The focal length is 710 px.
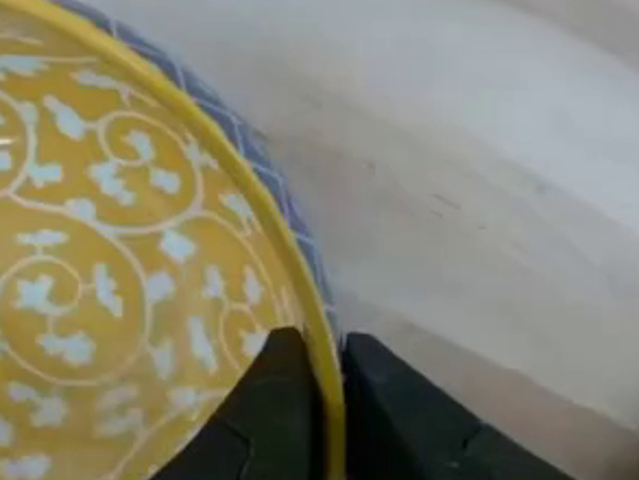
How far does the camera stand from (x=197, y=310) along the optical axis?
0.13m

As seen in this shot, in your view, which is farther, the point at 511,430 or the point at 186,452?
the point at 511,430

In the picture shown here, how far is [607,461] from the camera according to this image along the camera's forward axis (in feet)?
0.59

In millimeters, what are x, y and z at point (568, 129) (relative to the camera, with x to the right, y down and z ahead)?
(57, -26, 169)

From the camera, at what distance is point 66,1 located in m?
0.15

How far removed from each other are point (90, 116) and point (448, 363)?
0.10 m

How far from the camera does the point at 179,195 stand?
12.7cm

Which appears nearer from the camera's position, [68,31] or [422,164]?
[68,31]

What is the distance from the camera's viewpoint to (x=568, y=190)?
0.562 ft

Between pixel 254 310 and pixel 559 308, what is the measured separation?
8.4 centimetres

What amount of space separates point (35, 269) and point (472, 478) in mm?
100

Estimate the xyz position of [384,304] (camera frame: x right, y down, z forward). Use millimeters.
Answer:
(15, 16, 171)

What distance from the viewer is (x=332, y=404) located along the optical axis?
0.09 m

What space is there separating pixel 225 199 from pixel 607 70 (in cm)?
9.9

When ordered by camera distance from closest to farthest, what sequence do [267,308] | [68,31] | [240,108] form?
[68,31] < [267,308] < [240,108]

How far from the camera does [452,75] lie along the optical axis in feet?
0.54

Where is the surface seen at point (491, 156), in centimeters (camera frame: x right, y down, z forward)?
(4.0, -2.0, 16.9)

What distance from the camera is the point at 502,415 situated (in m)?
0.18

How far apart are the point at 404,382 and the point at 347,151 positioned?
8.9cm

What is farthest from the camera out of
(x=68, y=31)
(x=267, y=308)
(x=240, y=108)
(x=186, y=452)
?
(x=240, y=108)

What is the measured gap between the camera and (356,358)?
9.2 cm

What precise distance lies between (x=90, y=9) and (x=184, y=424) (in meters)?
0.10
